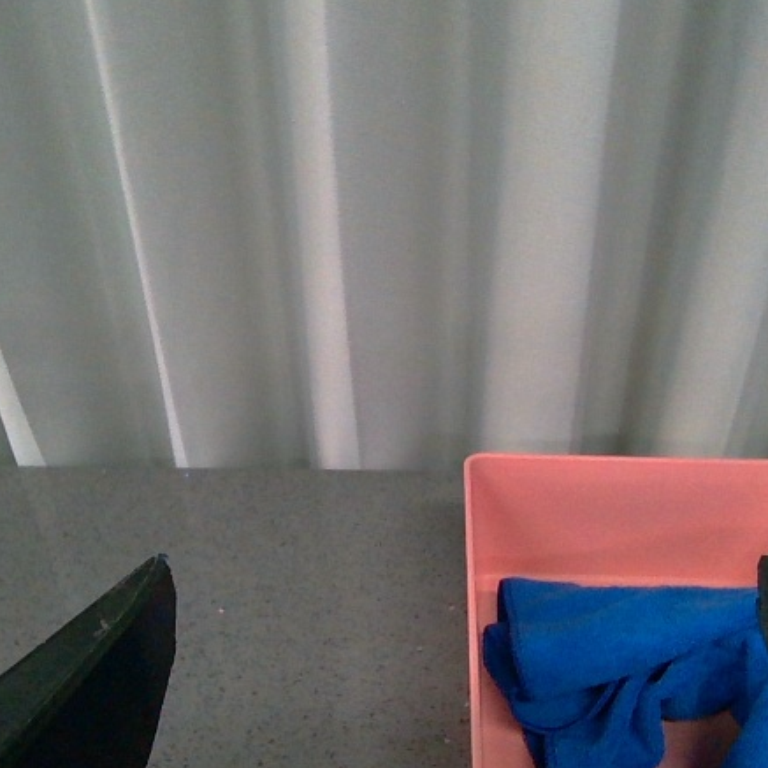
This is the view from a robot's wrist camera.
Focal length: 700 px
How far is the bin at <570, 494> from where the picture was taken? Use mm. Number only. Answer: 496
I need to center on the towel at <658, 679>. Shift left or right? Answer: right
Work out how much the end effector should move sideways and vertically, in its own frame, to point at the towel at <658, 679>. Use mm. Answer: right 134, down 242
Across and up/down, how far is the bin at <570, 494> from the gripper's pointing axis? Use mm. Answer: right 115, down 228
